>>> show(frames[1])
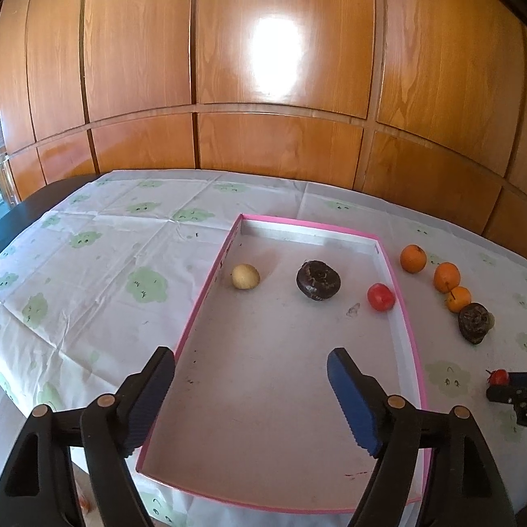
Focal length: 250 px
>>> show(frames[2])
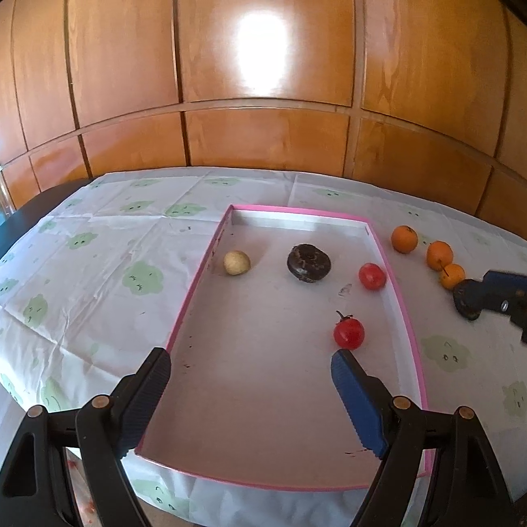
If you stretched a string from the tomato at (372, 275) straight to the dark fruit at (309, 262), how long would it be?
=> roughly 68 millimetres
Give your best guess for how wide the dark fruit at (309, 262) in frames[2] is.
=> roughly 43 millimetres
